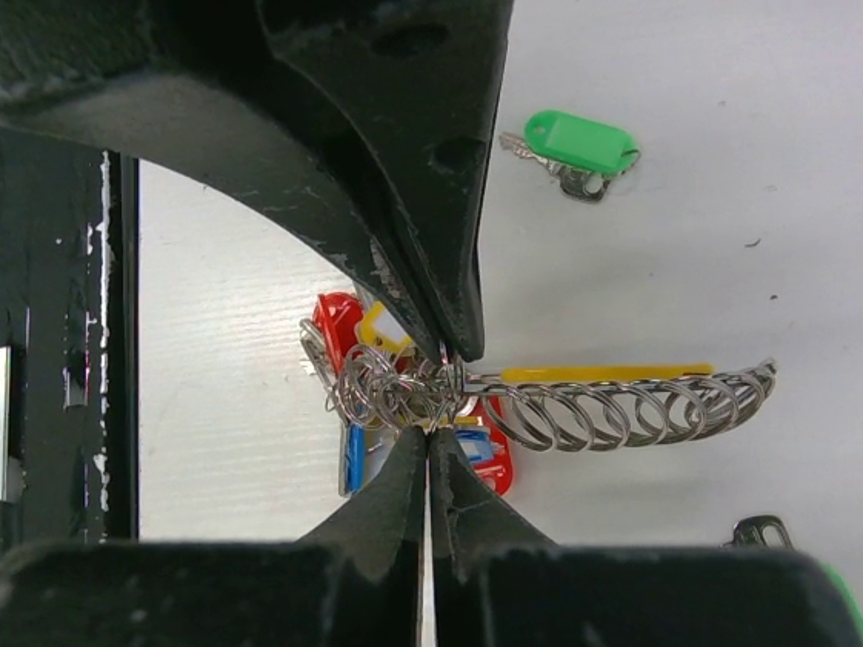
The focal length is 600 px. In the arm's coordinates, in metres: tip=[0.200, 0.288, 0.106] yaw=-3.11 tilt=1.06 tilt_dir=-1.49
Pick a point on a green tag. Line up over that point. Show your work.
Green tag: at (571, 140)
Where the gripper would land: (453, 451)
Gap right in the picture: about 0.051 m
Gap up in the picture: about 0.130 m
Picture right, in the arm's axes = (cos(yaw), sin(yaw)) = (cos(-3.11), sin(-3.11)) = (-1.000, -0.032)
Picture up, in the arm's axes = (-sin(yaw), cos(yaw)) = (0.032, -1.000)
Move = gap right * picture right + gap up * picture up = 0.051 * (-1.000, -0.032) + 0.130 * (0.032, -1.000) = (-0.047, -0.132) m
New position = tip + move = (0.200, 0.288) + (-0.047, -0.132) = (0.153, 0.156) m
Distance to move = sqrt((-0.047)^2 + (-0.132)^2) = 0.140 m
Already lined up (within 0.02 m)? 0.140 >= 0.02, so no
